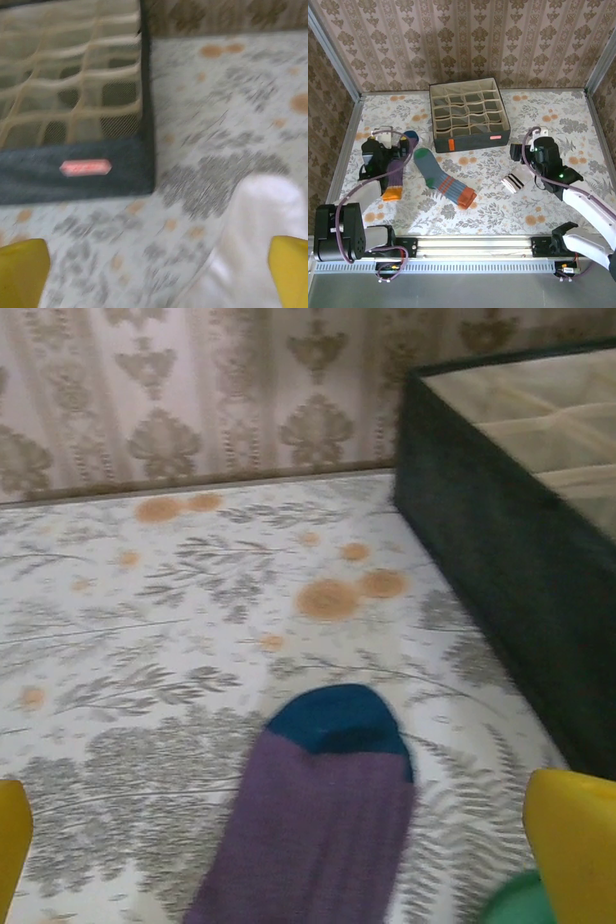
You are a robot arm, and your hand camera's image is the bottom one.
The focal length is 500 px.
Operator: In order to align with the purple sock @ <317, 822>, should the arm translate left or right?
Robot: right
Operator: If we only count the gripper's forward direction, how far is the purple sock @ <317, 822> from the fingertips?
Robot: 9.0 cm
